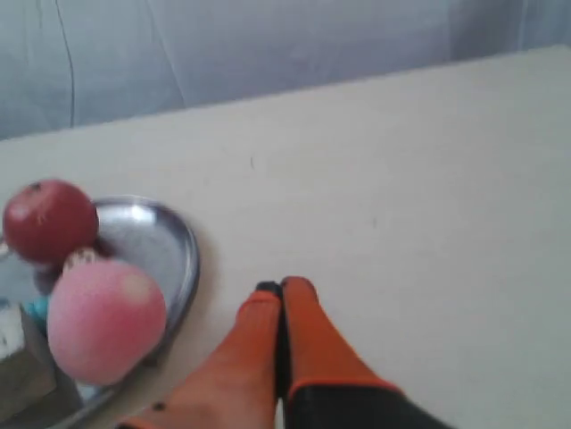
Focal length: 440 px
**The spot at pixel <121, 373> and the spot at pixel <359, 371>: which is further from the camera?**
That would be the spot at pixel <121, 373>.

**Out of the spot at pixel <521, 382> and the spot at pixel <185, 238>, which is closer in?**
The spot at pixel <521, 382> is nearer the lens.

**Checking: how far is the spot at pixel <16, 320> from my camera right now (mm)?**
It's roughly 310 mm from the lens.

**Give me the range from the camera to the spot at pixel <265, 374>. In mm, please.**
73 mm from the camera.

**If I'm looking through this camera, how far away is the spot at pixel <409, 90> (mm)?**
It's about 583 mm away.

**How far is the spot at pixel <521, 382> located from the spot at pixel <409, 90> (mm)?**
It's about 405 mm.

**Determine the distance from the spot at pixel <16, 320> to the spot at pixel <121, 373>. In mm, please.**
I'd say 93 mm.

